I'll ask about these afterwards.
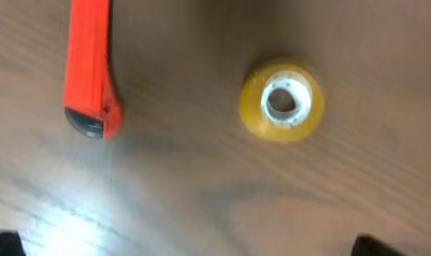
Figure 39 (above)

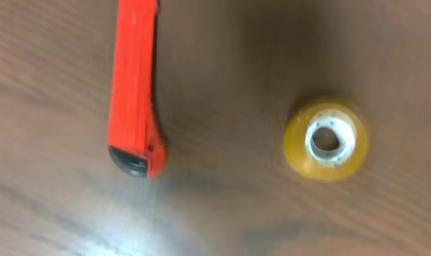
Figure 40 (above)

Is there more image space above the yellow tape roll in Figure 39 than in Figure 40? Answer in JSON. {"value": "no"}
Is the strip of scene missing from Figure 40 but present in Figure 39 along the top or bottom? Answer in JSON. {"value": "bottom"}
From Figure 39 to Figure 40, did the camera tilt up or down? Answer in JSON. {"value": "up"}
